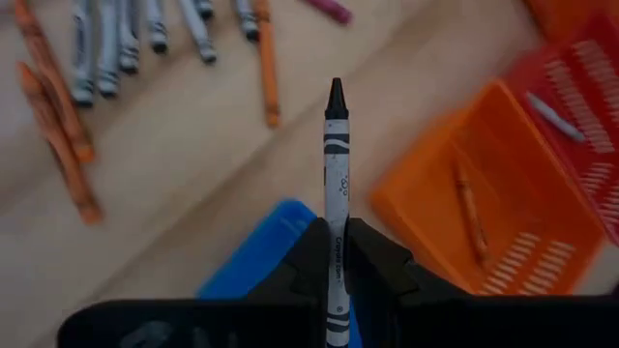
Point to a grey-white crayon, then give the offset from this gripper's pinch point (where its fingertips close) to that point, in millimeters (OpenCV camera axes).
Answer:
[336, 174], offset (-3, -20, -17)

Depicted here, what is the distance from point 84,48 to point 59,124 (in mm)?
45

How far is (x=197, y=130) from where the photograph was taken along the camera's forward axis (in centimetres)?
20.0

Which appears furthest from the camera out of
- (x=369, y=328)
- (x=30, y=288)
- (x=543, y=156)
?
(x=543, y=156)

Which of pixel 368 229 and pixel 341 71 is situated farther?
pixel 341 71

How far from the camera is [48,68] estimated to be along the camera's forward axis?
0.171m

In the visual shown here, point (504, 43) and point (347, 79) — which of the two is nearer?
point (347, 79)

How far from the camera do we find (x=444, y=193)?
0.841 ft

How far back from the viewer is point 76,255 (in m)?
0.180

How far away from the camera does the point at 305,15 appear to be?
8.69 inches

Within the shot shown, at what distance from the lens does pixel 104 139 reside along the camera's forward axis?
0.602ft

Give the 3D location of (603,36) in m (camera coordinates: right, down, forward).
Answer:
(0.225, -0.109, 0.240)

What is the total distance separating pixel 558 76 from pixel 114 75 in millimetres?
348

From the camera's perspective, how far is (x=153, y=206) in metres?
0.192

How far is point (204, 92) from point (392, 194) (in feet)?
0.438

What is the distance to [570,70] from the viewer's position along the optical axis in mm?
267

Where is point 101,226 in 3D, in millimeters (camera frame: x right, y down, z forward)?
(-125, 29, 184)

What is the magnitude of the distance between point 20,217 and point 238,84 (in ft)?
0.473
